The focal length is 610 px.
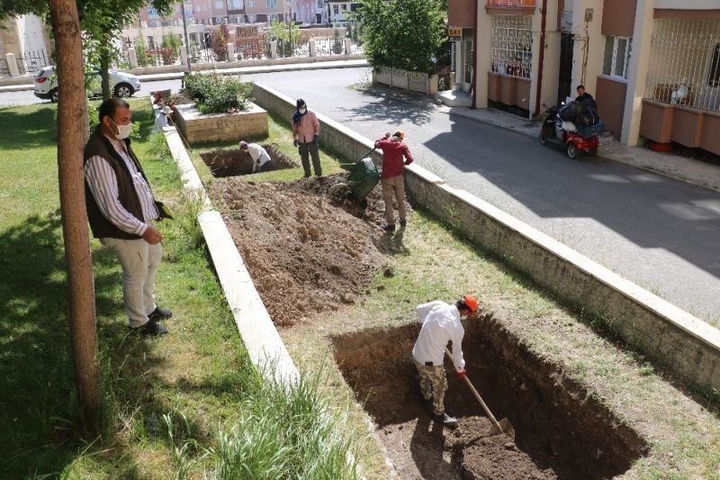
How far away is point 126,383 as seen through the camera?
15.1 feet

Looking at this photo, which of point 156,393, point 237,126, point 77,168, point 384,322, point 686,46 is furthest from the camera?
point 237,126

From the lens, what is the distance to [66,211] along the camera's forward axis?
3.56 meters

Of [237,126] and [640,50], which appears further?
[237,126]

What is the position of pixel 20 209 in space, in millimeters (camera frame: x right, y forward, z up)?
(-4986, 8938, 449)

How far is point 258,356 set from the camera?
5.00 meters

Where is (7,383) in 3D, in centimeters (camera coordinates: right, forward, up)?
(-256, 442, -104)

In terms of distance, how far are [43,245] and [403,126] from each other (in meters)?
12.1

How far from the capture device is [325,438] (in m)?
3.88

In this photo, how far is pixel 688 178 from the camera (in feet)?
38.1

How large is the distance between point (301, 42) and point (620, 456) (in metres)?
46.3

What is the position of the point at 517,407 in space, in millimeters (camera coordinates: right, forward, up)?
(1683, 6488, -1784)

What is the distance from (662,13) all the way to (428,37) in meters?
12.1

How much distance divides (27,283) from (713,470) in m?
6.39

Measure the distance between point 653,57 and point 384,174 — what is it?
25.5ft

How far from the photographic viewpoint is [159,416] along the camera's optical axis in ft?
14.3

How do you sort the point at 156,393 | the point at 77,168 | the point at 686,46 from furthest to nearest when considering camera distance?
the point at 686,46
the point at 156,393
the point at 77,168

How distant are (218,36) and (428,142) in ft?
111

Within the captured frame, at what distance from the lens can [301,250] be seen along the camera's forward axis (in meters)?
8.45

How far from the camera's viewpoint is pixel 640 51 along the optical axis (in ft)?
43.7

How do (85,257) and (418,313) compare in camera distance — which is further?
(418,313)

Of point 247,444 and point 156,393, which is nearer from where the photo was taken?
point 247,444

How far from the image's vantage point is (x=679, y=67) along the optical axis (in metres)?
13.5
